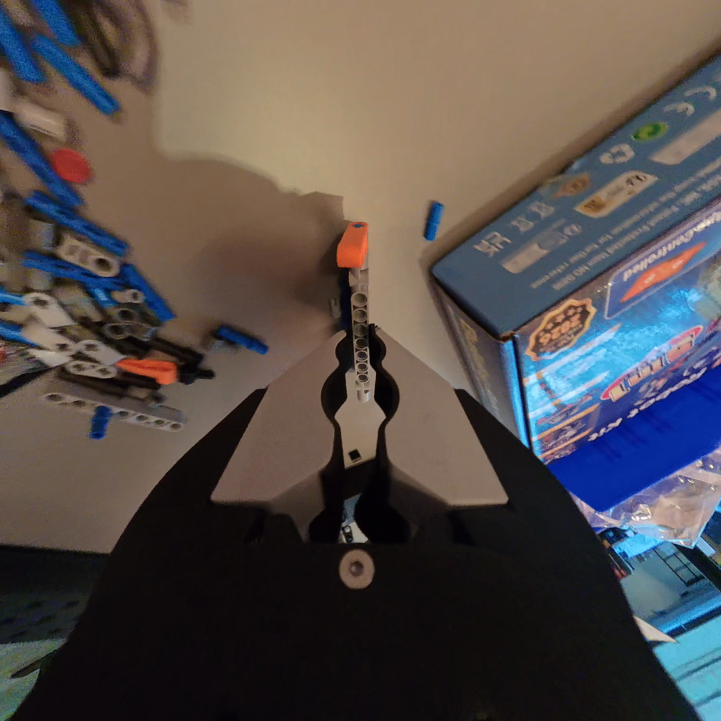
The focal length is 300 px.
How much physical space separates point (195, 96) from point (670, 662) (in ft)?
25.262

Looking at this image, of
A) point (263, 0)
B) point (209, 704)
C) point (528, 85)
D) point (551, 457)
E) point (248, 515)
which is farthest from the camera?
point (551, 457)

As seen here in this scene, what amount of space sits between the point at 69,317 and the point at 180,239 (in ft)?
0.159

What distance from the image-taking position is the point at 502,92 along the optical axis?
115 millimetres

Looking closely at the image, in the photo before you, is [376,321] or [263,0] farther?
[376,321]

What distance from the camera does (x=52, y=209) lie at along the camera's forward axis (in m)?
0.089

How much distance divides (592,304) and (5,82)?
0.623 ft

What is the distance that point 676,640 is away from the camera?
4168 millimetres

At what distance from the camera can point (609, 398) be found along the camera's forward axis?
0.662 ft

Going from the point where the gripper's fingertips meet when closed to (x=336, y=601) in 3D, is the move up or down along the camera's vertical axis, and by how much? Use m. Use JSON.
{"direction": "down", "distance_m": 0.051}

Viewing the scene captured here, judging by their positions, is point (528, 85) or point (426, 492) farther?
point (528, 85)

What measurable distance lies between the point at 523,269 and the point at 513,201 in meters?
0.044

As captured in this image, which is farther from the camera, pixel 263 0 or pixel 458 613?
pixel 263 0

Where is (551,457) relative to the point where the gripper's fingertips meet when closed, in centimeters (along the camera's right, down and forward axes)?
(16.2, 9.7, 10.4)

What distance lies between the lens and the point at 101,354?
12.0cm

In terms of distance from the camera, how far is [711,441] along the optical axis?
236mm

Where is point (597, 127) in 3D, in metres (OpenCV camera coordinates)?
(0.108, -0.107, 0.138)

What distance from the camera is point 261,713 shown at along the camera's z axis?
0.036 m

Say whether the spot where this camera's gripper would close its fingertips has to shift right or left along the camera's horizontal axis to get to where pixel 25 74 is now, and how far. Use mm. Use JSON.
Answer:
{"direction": "left", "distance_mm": 80}

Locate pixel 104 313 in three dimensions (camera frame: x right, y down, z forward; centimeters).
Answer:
(-9.7, -1.8, 11.5)

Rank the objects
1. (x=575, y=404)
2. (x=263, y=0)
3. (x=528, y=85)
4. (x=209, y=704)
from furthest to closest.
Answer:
(x=575, y=404), (x=528, y=85), (x=263, y=0), (x=209, y=704)

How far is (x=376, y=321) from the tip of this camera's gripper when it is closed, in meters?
0.019

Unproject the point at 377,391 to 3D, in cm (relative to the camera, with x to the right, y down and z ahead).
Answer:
(0.6, 1.1, 10.8)

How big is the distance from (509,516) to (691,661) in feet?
24.930

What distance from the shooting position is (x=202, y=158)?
0.321ft

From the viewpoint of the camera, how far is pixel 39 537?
18.7cm

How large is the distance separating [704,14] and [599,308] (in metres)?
0.124
